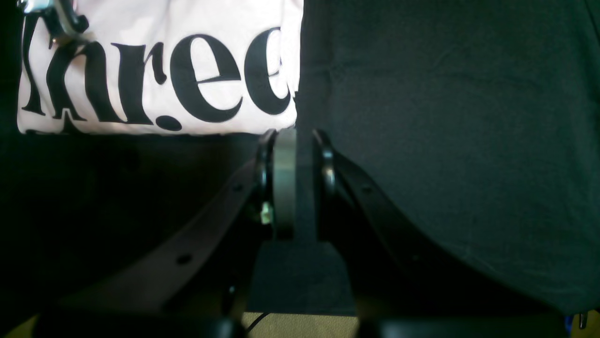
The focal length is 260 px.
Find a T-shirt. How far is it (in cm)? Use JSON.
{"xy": [154, 27], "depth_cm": 19.0}
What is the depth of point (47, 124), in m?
0.192
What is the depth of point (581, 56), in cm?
21.9
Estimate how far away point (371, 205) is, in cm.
7.5
